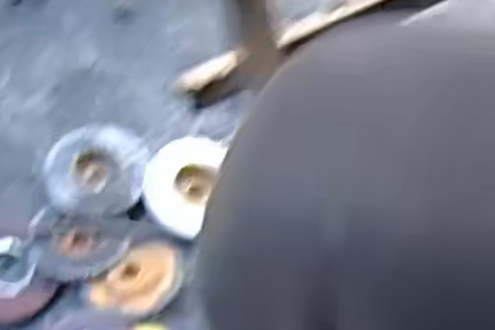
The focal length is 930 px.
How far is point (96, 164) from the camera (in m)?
0.873
